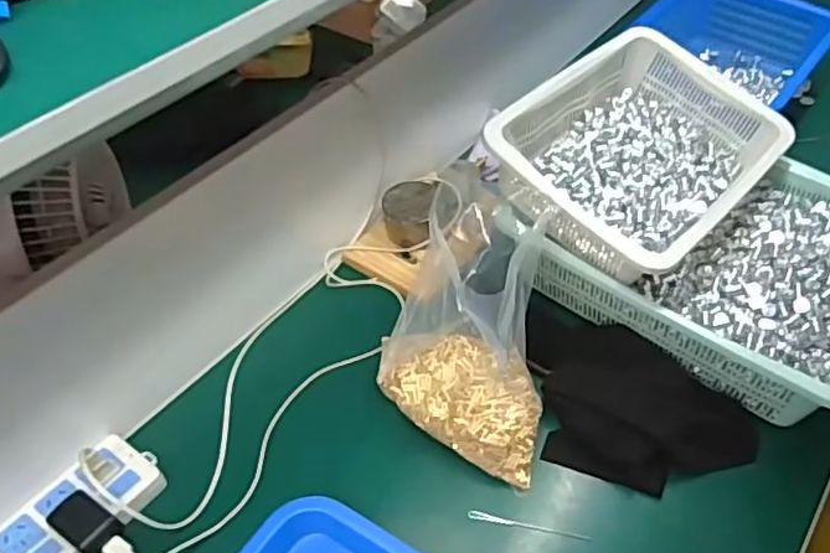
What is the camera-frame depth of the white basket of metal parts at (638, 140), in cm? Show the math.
Edge pixels: (704, 63), (547, 234)
Real span across the view ≈ 26.4 cm
Apparent span = sqrt((704 - 547)^2 + (234 - 63)^2) = 232 px
Focal length ≈ 690 px
Depth = focal length * real span / apparent span = 690 * 26.4 / 232 = 78.5 cm
